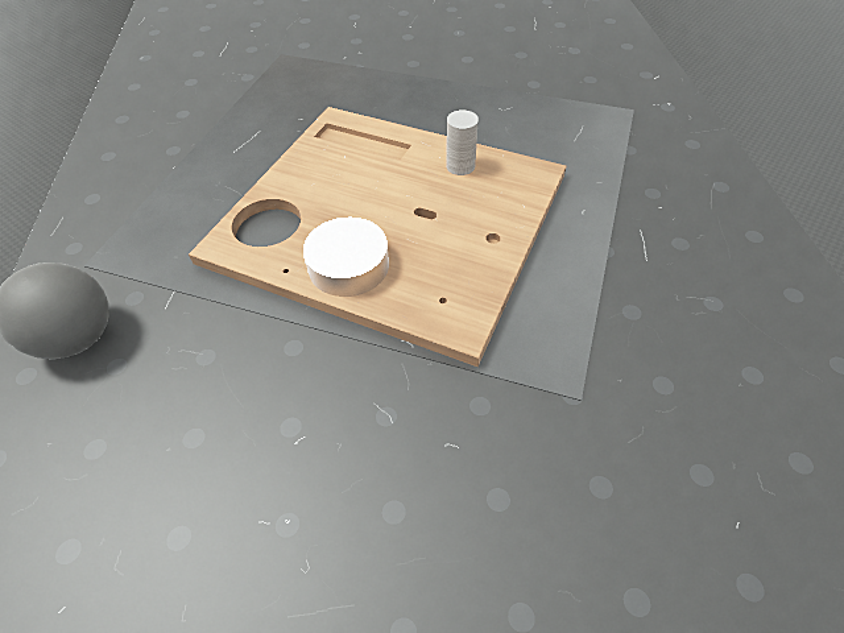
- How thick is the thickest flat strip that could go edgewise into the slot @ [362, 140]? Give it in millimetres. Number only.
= 21
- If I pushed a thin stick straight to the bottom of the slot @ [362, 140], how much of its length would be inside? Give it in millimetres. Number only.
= 5
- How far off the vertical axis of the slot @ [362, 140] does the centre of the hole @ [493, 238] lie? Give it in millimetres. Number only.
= 149
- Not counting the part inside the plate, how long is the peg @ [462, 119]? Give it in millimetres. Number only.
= 41
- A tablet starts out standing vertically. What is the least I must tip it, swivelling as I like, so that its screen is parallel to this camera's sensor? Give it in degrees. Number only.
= 53
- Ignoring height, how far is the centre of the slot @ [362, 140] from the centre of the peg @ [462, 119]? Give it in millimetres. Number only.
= 86
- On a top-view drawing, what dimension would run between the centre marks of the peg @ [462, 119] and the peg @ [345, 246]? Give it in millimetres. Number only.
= 128
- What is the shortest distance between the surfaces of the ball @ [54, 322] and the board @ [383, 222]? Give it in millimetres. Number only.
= 58
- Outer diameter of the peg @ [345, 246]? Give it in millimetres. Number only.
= 53
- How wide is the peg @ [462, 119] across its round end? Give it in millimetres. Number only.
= 22
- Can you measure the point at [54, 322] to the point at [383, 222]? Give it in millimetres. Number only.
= 206
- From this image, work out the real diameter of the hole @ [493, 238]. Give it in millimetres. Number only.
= 10
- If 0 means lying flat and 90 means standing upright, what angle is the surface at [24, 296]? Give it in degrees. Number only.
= 21
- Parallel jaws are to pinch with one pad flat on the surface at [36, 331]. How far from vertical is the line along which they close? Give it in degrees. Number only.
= 64
